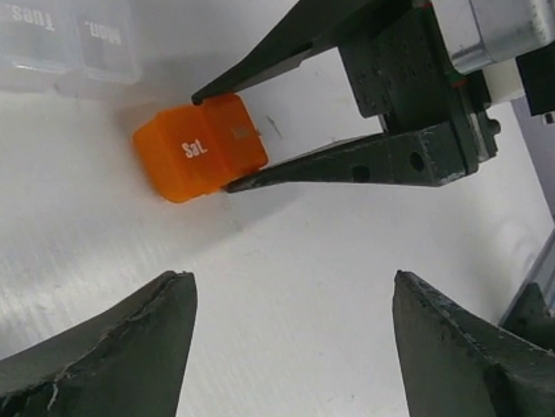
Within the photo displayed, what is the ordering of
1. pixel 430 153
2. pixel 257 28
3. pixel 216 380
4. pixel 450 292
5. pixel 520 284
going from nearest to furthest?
pixel 430 153
pixel 216 380
pixel 257 28
pixel 450 292
pixel 520 284

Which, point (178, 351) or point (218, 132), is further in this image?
point (218, 132)

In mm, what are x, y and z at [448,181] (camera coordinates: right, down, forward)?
(61, -10, 182)

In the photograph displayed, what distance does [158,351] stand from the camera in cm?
11.6

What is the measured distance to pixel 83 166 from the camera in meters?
0.214

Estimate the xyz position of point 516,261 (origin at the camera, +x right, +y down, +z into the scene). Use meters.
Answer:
(0.256, 0.057, 0.545)

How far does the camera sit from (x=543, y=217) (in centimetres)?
65.8

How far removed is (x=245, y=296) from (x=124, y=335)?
165 mm

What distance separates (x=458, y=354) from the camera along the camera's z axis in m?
0.087

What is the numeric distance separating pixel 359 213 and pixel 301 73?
0.101m

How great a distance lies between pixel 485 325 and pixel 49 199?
165 millimetres

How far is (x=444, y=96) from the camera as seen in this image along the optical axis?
0.181m

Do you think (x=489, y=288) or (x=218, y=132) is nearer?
(x=218, y=132)

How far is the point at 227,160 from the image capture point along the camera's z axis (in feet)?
0.791

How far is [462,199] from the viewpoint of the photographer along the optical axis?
48.1 cm

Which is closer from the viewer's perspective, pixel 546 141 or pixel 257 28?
pixel 257 28

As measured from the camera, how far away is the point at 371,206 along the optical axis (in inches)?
14.30

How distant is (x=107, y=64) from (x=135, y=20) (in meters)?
0.055

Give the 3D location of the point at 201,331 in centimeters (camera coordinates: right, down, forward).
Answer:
(-3.5, 5.6, 23.4)

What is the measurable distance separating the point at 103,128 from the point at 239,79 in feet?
0.206

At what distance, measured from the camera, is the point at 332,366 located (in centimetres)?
29.2

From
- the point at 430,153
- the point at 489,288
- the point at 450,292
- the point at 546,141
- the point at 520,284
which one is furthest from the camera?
the point at 546,141

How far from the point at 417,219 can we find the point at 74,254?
0.280m
